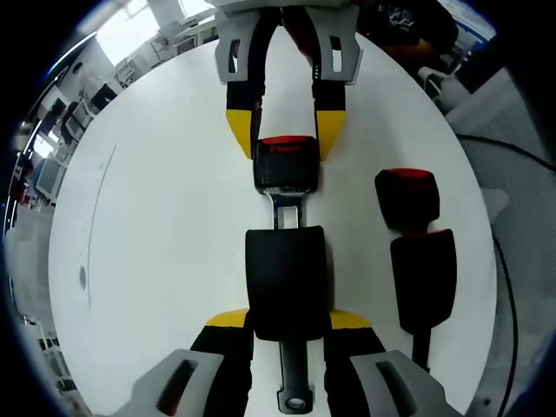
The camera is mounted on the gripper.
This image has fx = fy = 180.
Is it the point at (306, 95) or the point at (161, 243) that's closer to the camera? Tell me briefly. the point at (161, 243)
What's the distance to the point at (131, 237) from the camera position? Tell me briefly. Somewhere near 0.155 m.
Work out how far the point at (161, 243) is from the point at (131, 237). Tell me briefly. Around 0.056 m, point to point.
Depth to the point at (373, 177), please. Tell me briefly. It's roughly 0.146 m from the lens.
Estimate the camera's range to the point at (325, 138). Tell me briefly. Roughly 0.122 m from the viewpoint.
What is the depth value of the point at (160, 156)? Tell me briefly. 0.181 m.
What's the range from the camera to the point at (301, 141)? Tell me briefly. 0.128 m from the camera.
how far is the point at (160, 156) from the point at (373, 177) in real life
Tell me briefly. I get 0.242 m.
